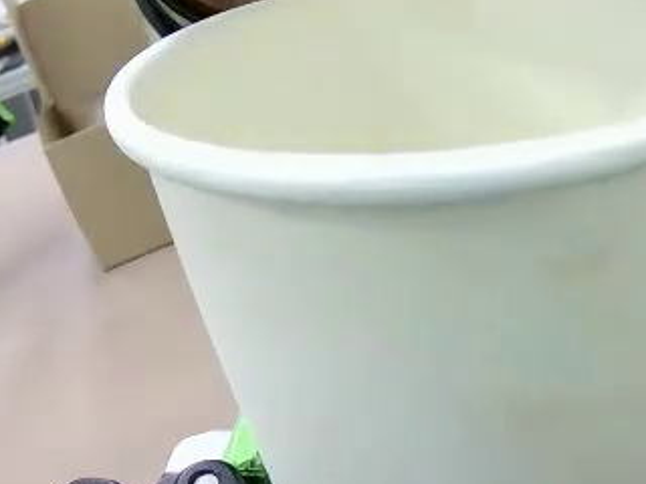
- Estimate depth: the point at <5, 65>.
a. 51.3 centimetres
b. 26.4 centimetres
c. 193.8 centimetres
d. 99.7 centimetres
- c
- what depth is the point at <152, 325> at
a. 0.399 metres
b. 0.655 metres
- a
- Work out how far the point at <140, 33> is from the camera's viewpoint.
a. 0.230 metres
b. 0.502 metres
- b
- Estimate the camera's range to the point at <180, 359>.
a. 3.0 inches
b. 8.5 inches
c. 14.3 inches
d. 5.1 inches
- c
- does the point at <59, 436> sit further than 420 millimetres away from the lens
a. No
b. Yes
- a
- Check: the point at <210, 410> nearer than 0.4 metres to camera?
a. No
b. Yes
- b
